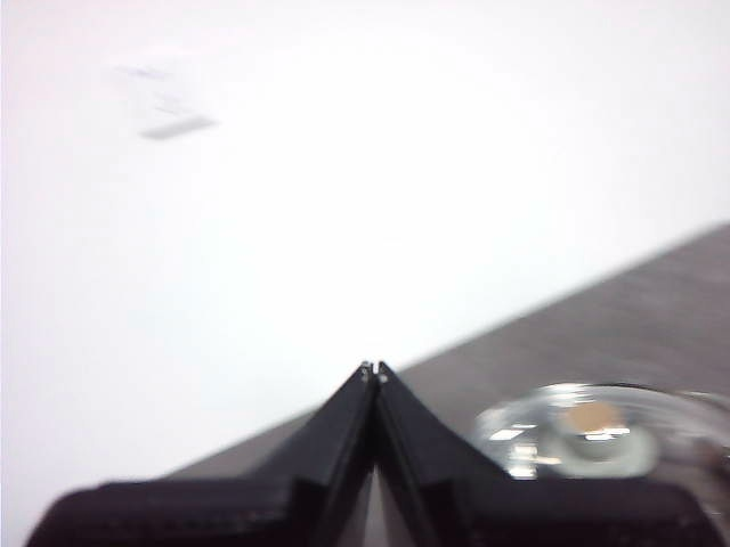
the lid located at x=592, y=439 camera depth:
0.363 m
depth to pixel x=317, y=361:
0.871 m
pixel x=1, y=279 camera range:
0.679 m
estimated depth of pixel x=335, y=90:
0.748 m
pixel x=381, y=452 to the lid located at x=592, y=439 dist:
0.308 m
